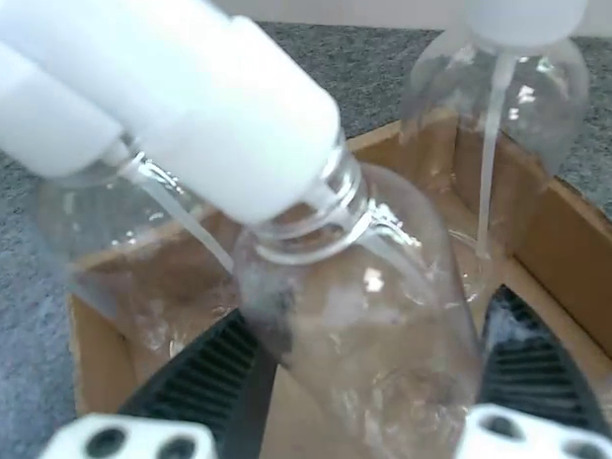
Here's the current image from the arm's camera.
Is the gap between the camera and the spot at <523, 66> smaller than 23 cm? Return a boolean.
true

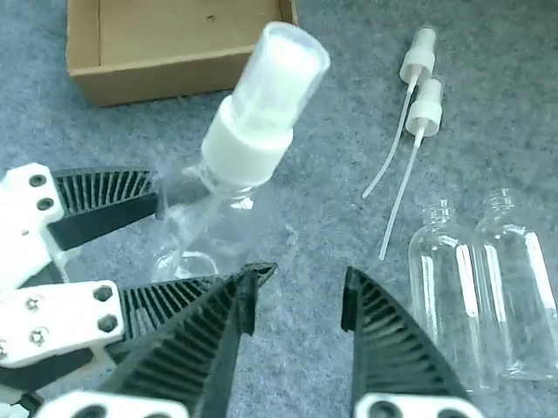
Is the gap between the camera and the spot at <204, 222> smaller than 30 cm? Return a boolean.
true

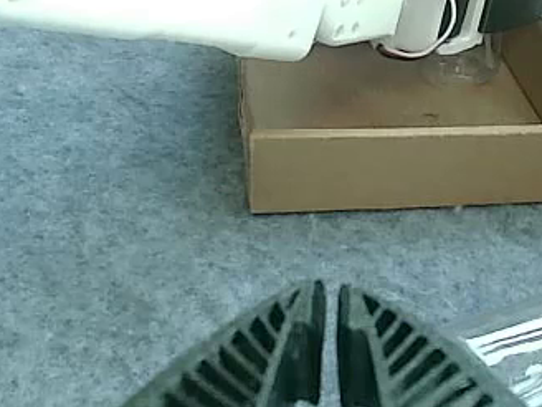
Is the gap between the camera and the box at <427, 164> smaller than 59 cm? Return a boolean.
true

